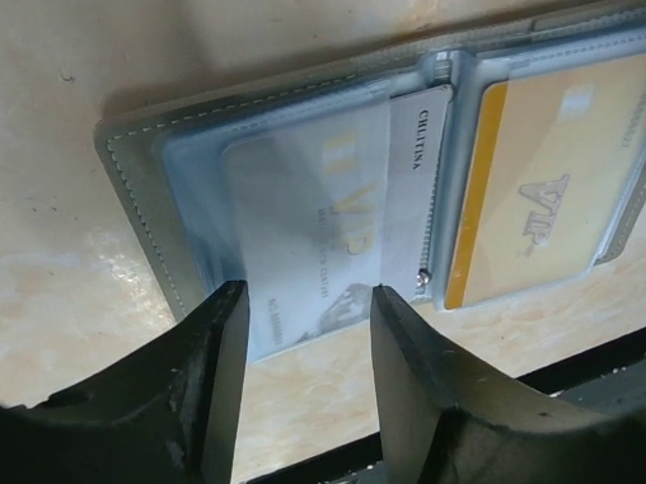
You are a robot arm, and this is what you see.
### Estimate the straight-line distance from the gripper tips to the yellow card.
Around 3.2 in to the yellow card.

